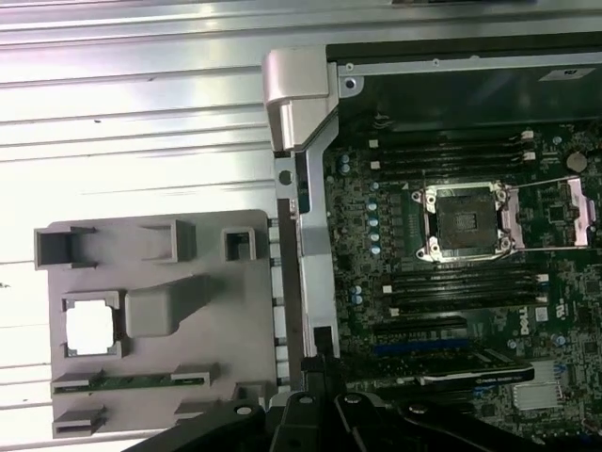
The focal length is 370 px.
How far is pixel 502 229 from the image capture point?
35.6 centimetres

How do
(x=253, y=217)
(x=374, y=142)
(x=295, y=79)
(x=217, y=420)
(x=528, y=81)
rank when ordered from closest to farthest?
(x=217, y=420) < (x=295, y=79) < (x=528, y=81) < (x=374, y=142) < (x=253, y=217)

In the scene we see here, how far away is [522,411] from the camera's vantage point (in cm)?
35.5

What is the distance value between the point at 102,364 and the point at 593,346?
18.83 inches

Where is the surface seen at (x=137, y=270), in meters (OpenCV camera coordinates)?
(-0.160, 0.039, 0.364)

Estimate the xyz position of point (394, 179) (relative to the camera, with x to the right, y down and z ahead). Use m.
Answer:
(0.091, -0.049, 0.360)

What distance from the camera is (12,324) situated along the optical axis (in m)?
0.366

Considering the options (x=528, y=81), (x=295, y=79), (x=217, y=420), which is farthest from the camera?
(x=528, y=81)

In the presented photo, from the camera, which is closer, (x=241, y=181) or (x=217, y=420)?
(x=217, y=420)

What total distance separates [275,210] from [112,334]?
19.4 centimetres

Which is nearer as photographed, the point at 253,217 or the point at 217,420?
the point at 217,420

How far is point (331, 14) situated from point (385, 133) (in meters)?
0.142

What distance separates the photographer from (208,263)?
1.202 ft

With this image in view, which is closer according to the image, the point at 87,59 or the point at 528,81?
the point at 528,81

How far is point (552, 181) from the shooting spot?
0.364 meters

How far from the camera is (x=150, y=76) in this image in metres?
0.379

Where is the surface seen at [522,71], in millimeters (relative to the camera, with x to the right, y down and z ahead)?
(135, -97, 223)

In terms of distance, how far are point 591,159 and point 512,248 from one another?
0.123 meters

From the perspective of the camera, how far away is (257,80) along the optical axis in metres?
0.380

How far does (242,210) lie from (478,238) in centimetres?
23.2

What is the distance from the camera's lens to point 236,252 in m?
0.356

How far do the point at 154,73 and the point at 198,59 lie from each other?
48 mm

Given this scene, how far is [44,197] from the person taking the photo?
14.62 inches
